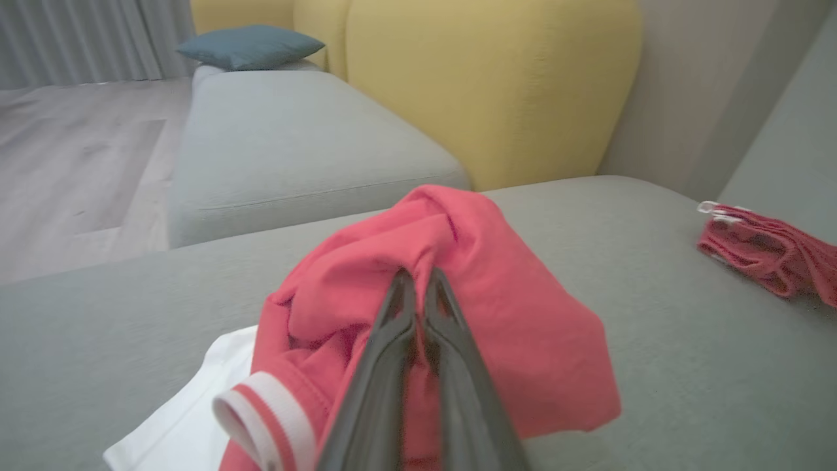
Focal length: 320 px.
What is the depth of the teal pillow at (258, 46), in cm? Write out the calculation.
True size ≈ 64.5 cm
Endpoints: (177, 49), (323, 45)
Size in the image = √((323 - 177)² + (49 - 45)²) = 146 px
Depth = focal length × true size / size in the image = 320 × 64.5 / 146 = 141.4 cm
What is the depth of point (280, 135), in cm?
64.8
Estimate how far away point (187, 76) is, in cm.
284.1
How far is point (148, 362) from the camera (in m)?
0.22
